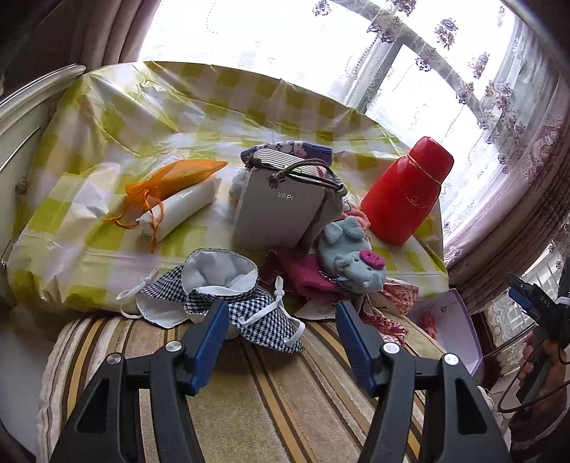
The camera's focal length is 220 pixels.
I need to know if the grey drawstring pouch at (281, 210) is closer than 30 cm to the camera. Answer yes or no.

yes

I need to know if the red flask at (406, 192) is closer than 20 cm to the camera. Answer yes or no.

no

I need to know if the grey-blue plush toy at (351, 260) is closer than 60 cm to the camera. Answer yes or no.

yes

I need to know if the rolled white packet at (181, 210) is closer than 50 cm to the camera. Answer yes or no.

yes

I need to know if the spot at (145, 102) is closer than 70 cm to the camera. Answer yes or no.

yes

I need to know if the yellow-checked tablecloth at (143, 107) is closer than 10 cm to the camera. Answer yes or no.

no

